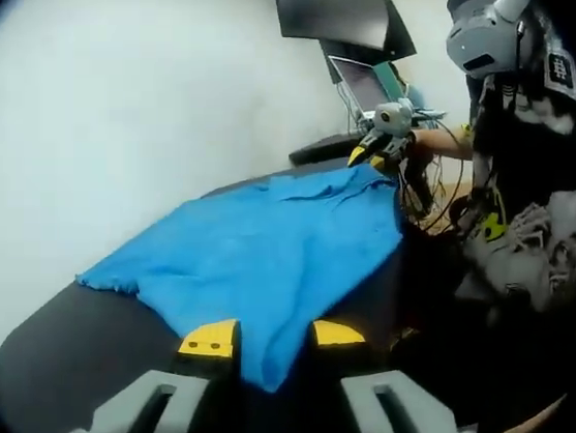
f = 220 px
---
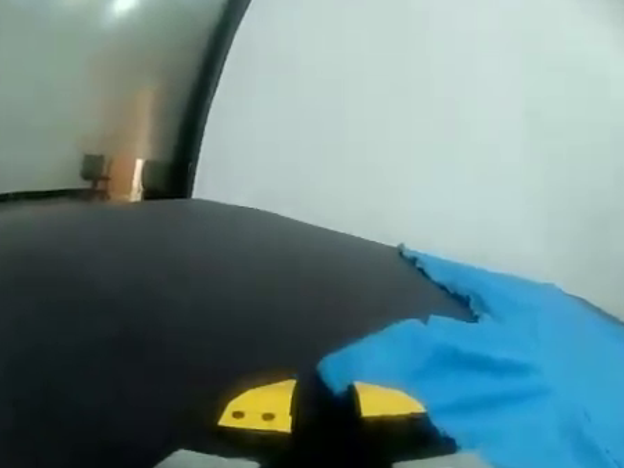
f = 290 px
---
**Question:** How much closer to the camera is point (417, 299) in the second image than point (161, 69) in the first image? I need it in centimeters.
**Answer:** 36 cm

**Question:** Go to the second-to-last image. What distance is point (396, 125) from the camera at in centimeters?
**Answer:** 39 cm

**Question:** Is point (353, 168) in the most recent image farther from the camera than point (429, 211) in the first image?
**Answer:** nope

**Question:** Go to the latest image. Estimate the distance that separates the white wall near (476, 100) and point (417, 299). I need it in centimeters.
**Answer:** 59 cm

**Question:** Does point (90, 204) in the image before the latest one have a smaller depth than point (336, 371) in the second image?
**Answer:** nope

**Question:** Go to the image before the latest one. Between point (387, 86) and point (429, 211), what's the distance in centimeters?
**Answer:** 119 cm

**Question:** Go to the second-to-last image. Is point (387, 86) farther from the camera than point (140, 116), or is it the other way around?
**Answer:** point (387, 86)

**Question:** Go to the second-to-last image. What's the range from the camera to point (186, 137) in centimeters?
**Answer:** 78 cm

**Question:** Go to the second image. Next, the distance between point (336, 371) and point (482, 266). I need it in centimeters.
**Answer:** 67 cm

